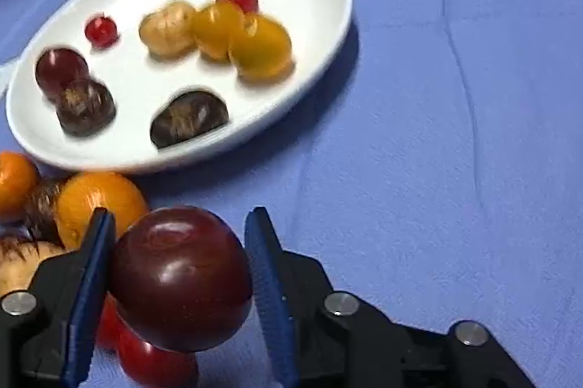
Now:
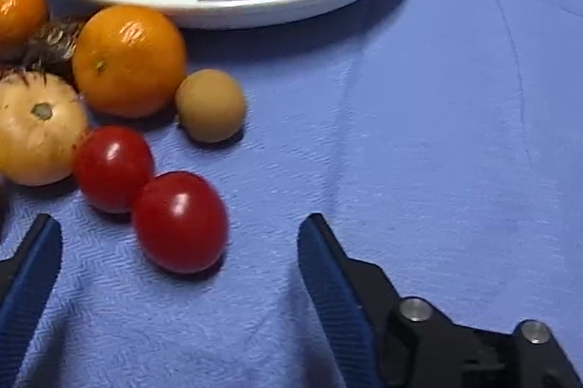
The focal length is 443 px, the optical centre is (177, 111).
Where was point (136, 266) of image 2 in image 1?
[135, 386]
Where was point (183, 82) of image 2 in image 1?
hidden
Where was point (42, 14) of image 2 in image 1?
[31, 179]
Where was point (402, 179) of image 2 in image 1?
[350, 275]
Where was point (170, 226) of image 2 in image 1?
[140, 364]
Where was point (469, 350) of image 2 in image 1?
on the gripper
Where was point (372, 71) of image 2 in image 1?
[321, 168]
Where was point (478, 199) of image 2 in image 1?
[428, 277]
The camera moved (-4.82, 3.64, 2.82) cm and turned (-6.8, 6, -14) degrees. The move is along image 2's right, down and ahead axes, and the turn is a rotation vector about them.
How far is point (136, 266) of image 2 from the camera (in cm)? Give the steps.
Match in image 1: (135, 386)
Lens distortion: too large to triangulate
Depth: about 14.6 cm
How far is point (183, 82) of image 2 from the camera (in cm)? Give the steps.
Match in image 1: hidden, so can't triangulate
Depth: about 17.4 cm
